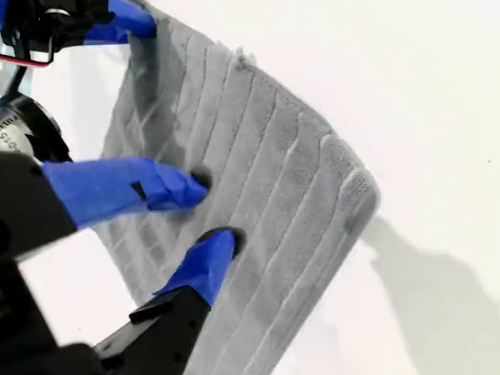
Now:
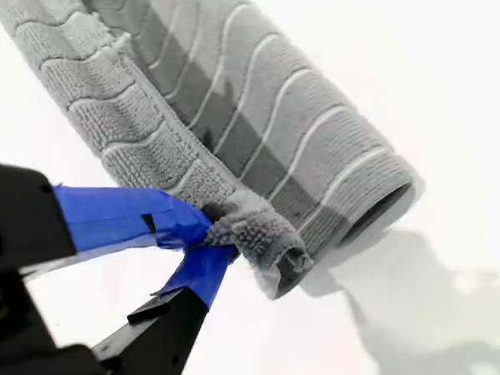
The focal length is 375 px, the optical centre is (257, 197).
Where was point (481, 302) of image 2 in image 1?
[433, 364]
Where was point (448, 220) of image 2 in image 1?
[412, 296]
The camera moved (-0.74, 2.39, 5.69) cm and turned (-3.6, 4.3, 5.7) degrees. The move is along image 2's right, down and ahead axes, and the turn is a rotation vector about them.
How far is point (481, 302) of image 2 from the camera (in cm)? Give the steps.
In image 1: (433, 364)
Lens distortion: small
Without the rotation = (433, 364) rotated by (3.6, -4.3, -5.7) degrees = (410, 316)
Shift in x = 410 − 481 = -71 px
Pixels from centre = 410 − 257 = 153 px
Depth = (focal length × move right − pixels from centre × move ahead) ÷ shift = (375 × (-0.74) − 153 × 5.69) ÷ (-71) = (-277.5 − 870.57) ÷ (-71) = -1148.07 ÷ (-71) = 16.2 cm
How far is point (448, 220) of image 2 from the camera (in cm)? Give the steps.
In image 1: (412, 296)
Lens distortion: small
Without the rotation = (412, 296) rotated by (3.6, -4.3, -5.7) degrees = (386, 255)
Shift in x = 386 − 448 = -62 px
Pixels from centre = 386 − 257 = 129 px
Depth = (focal length × move right − pixels from centre × move ahead) ÷ shift = (375 × (-0.74) − 129 × 5.69) ÷ (-62) = (-277.5 − 734.01) ÷ (-62) = -1011.51 ÷ (-62) = 16.3 cm
